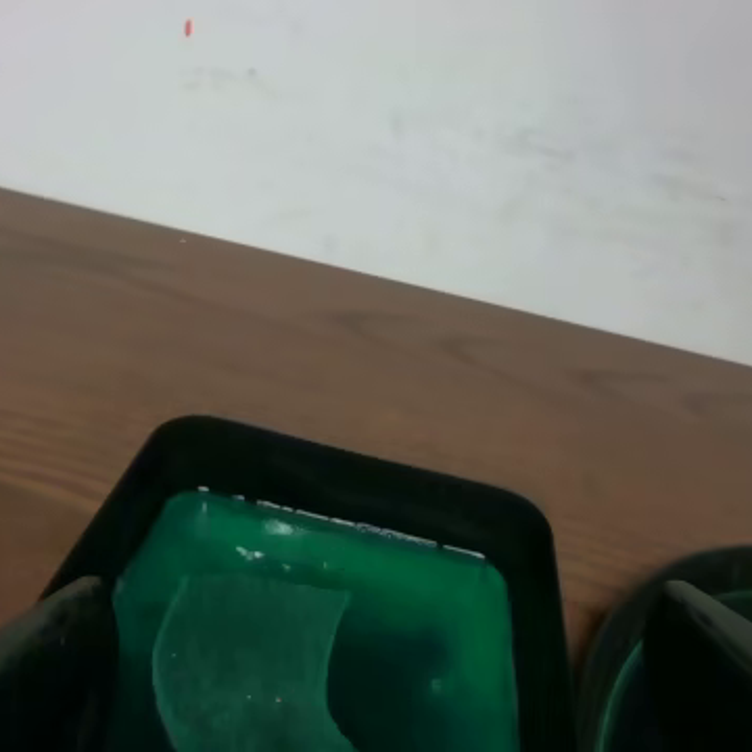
- how about the sponge at (245, 665), up or down from the gripper's centerline in the gripper cam?
- Camera frame says down.
- Along the direction of approach, how far does the sponge at (245, 665) lie ahead of the tips in mm? A rough figure will do.
- It's 94 millimeters.
- I need to line up with the sponge at (245, 665). How far sideways in mm? A rough figure will do.
- Looks like 47 millimeters left.
